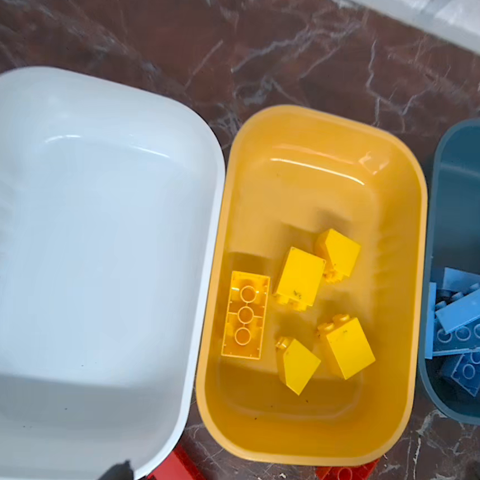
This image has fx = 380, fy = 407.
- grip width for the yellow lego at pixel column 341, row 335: 36 millimeters
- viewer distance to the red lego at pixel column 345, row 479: 317 millimeters
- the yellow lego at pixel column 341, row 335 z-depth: 314 millimeters
